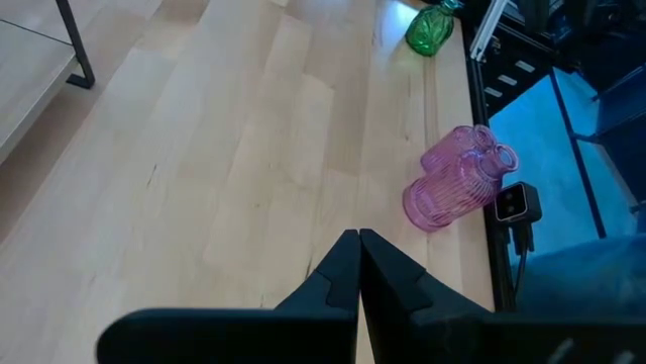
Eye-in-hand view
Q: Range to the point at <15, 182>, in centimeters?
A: Close to 26 cm.
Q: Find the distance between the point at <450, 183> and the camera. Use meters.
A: It's 0.34 m away.
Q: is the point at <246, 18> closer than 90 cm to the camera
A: Yes
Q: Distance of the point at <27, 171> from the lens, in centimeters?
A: Around 27 cm.
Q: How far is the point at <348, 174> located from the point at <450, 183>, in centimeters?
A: Just about 11 cm.
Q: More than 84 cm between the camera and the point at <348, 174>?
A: No
